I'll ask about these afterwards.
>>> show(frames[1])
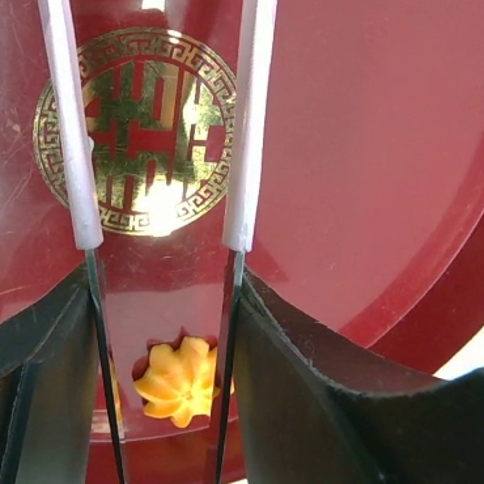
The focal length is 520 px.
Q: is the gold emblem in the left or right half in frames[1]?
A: Left.
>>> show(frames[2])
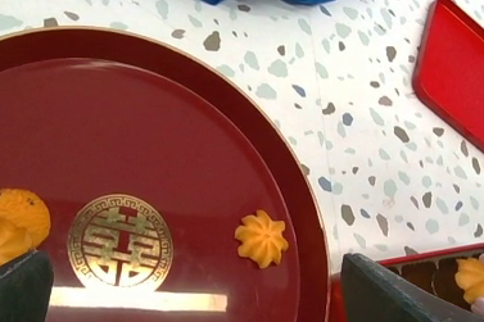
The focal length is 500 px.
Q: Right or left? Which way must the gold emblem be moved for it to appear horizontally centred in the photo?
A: Right.
